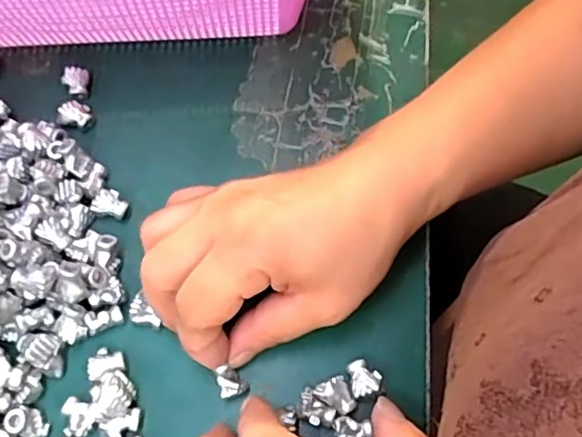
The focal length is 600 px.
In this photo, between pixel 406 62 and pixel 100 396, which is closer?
pixel 100 396

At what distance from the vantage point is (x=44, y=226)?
0.924 ft

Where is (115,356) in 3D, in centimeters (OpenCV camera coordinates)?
(-7.9, 6.2, 27.1)

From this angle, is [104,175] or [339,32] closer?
[104,175]

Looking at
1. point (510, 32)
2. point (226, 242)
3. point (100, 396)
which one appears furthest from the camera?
point (510, 32)

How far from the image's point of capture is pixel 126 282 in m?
0.290

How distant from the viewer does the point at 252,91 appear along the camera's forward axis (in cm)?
33.1

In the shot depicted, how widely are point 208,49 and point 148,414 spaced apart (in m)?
0.200

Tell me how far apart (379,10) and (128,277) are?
20.9 centimetres

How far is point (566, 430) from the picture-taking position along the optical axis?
0.559 feet

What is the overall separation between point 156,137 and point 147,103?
0.022 meters

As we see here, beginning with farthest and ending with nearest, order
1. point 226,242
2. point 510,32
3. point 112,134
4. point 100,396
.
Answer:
point 112,134 → point 510,32 → point 100,396 → point 226,242

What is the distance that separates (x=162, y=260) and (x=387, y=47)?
0.608 feet

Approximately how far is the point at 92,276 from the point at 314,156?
4.98 inches

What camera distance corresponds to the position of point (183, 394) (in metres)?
0.274

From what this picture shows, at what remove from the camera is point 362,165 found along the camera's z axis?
252 millimetres

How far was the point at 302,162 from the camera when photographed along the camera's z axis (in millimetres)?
316

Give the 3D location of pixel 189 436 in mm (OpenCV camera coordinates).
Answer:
(-45, 97, 266)

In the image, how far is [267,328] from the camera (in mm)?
256

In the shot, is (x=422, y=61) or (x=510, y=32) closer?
(x=510, y=32)

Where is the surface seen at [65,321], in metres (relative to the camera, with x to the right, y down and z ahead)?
(-0.102, 0.046, 0.271)

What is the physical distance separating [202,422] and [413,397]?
0.096 meters

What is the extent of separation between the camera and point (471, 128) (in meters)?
0.256
